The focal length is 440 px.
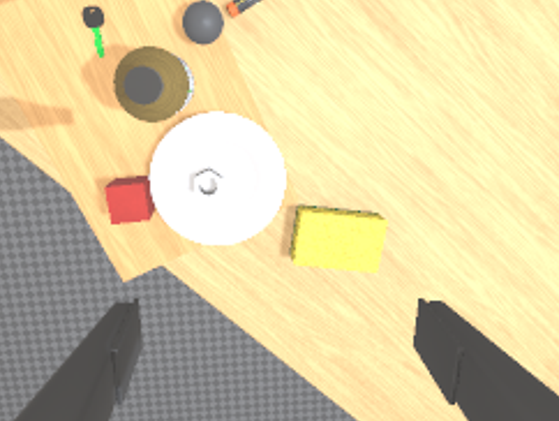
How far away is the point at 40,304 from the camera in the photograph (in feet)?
4.30

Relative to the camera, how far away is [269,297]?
0.56 meters

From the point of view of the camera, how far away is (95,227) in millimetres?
506

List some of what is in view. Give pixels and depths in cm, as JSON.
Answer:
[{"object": "sponge", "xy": [338, 239], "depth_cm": 51.9}, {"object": "ball", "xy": [202, 21], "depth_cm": 41.8}, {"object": "bottle", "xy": [151, 84], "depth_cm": 33.7}, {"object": "block", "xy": [130, 200], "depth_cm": 46.0}, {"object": "plate", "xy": [239, 167], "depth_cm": 50.5}, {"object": "key", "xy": [95, 24], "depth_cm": 43.9}]

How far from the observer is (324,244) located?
0.52 m

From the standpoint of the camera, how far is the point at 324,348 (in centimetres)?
59.5

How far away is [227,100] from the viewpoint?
0.48 meters

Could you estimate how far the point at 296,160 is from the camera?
0.52 m
